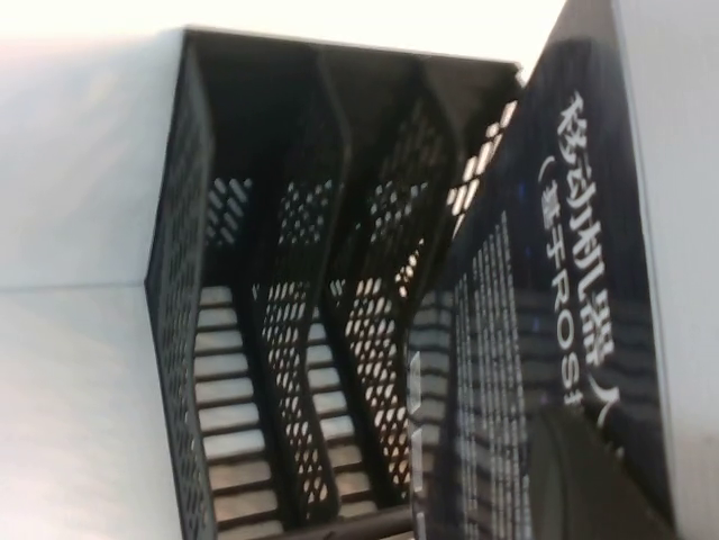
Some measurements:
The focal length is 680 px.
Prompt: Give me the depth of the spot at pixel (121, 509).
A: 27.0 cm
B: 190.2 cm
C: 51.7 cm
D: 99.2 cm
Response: C: 51.7 cm

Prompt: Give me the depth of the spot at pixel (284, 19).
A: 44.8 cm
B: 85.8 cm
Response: A: 44.8 cm

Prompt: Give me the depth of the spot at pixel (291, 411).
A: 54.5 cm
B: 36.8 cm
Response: A: 54.5 cm

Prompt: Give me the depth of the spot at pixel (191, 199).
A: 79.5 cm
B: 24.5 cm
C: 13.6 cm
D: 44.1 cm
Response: D: 44.1 cm

